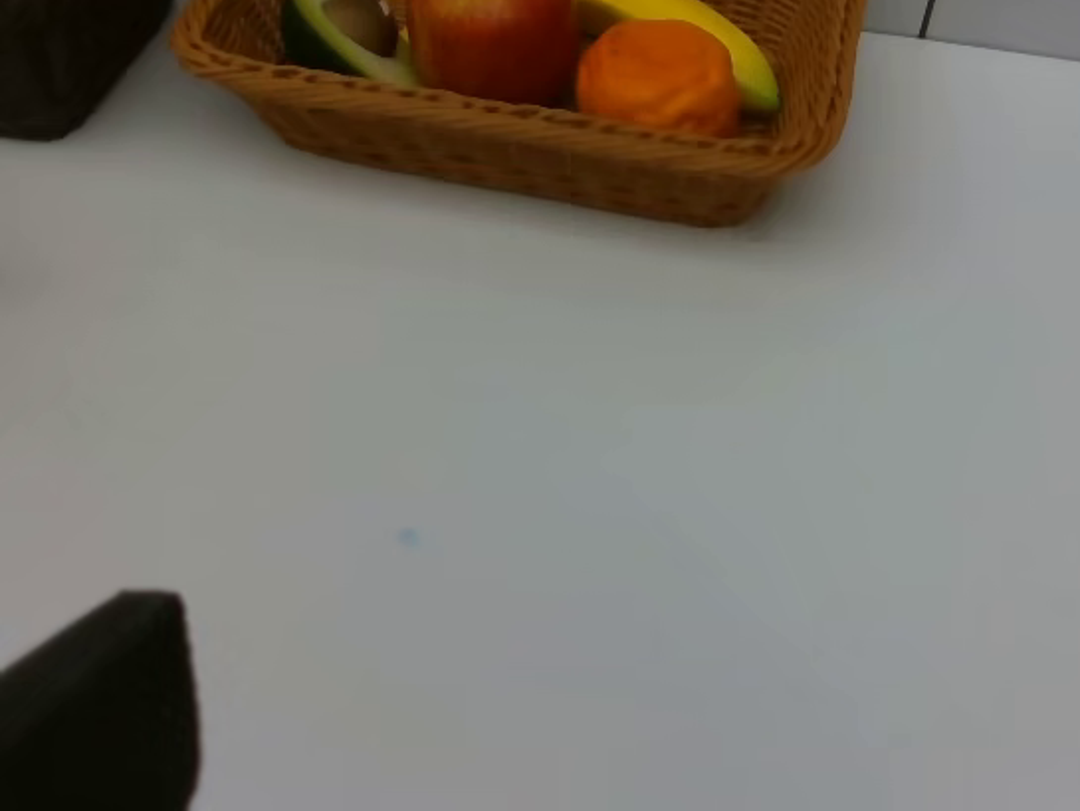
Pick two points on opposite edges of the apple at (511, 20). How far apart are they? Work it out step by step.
Actual span ≈ 7.7 cm
Edges: (407, 10), (576, 27)
Span in pixels = √((576 − 407)² + (27 − 10)²) = 170 px
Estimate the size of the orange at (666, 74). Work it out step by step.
Actual span ≈ 7.1 cm
Edges: (582, 61), (738, 85)
Span in pixels = √((738 − 582)² + (85 − 61)²) = 158 px
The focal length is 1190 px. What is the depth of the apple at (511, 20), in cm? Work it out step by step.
Distance = focal length × actual span / span in pixels = 1190 × 7.7 / 170 = 53.9 cm
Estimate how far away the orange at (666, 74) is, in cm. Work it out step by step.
Distance = focal length × actual span / span in pixels = 1190 × 7.1 / 158 = 53.5 cm
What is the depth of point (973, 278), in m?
0.548
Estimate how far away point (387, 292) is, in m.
0.522
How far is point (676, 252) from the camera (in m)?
0.549
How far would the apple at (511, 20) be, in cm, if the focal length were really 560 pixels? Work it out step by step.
Distance = focal length × actual span / span in pixels = 560 × 7.7 / 170 = 25.4 cm
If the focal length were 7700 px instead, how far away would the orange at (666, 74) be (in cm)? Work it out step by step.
Distance = focal length × actual span / span in pixels = 7700 × 7.1 / 158 = 346.0 cm
